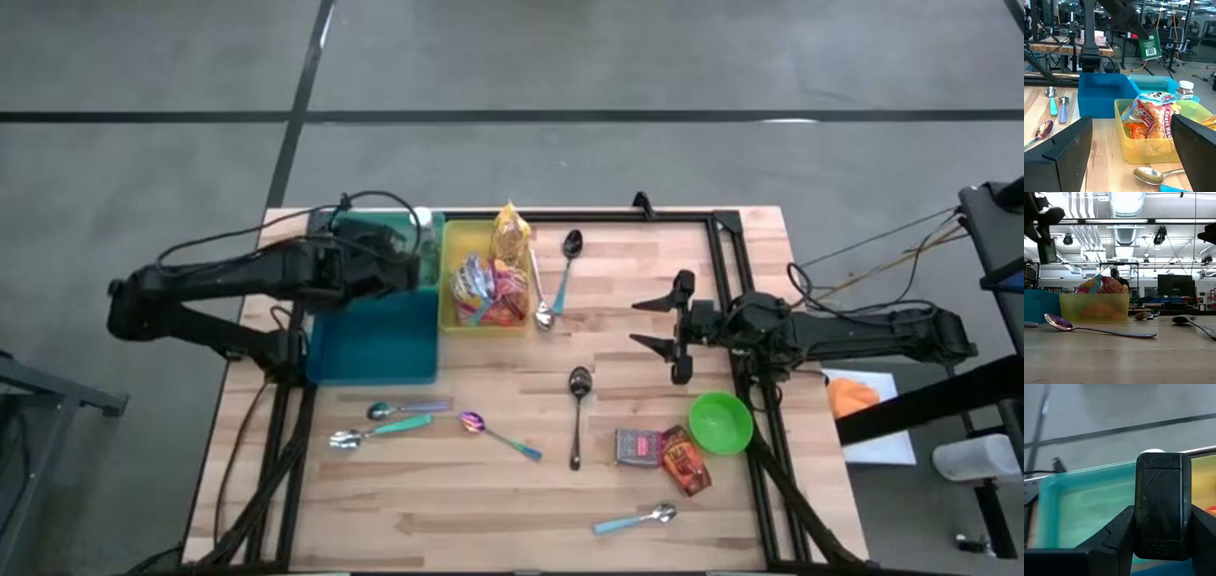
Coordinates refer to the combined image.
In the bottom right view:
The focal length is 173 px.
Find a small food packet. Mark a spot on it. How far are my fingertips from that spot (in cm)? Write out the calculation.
Where the fingertips would meet: pixel (1158, 511), depth ≈ 11.0 cm
Small food packet: pixel (1163, 512), depth ≈ 8.7 cm
Forward = object depth - fingertip depth = 8.7 - 11.0 = -2.3 cm
Right of the fingertips ≈ 0.0 cm
Down from the fingertips ≈ -0.4 cm
Total distance = √(forward² + right² + down²) = √((-2.3)² + 0.0² + (-0.4)²) = 2.3 cm
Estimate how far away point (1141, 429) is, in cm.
170.7
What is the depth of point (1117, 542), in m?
0.063
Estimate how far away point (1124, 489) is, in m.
0.382
